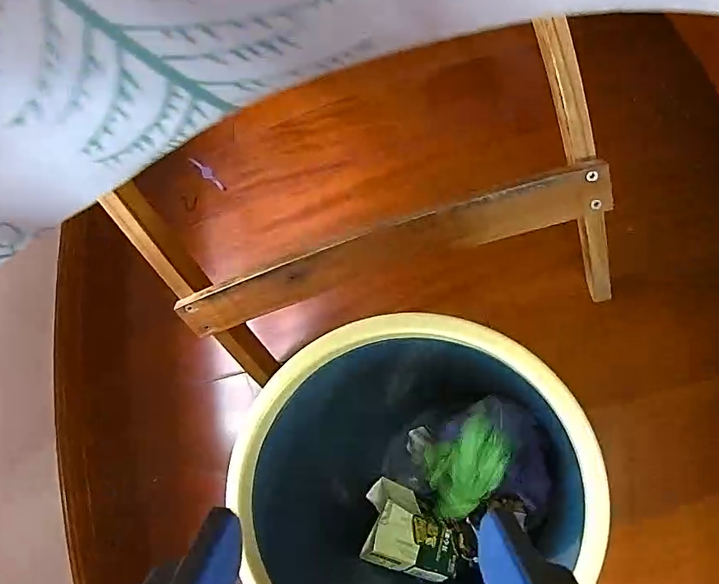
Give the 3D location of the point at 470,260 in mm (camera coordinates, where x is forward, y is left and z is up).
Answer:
(544, -121, 36)

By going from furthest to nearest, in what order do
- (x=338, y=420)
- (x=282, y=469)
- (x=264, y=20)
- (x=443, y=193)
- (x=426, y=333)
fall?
(x=443, y=193)
(x=338, y=420)
(x=282, y=469)
(x=426, y=333)
(x=264, y=20)

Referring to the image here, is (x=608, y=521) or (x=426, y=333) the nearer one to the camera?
(x=608, y=521)

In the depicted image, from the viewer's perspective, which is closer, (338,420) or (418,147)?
(338,420)

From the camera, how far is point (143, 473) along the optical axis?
64.1cm

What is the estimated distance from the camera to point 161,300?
70.2 cm

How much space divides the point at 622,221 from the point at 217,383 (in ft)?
1.74

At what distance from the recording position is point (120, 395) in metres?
0.69

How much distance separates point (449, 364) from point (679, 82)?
50.2 cm

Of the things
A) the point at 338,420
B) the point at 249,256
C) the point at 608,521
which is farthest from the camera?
the point at 249,256

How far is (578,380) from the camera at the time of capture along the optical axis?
47.0cm

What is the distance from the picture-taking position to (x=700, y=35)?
0.34 m

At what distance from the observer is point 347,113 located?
26.39 inches

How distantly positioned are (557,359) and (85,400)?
2.155 feet

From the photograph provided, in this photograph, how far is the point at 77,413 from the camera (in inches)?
25.95

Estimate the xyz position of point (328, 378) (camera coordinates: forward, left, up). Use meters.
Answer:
(0.334, 0.021, -0.058)

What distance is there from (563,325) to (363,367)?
25.3cm

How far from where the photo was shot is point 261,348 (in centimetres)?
55.6

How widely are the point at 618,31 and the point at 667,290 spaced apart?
378 millimetres

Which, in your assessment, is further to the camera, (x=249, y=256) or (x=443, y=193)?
(x=249, y=256)

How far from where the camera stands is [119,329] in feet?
2.36

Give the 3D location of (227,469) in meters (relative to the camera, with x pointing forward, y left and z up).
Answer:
(0.598, 0.170, -0.222)

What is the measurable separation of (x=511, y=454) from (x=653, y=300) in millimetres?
235
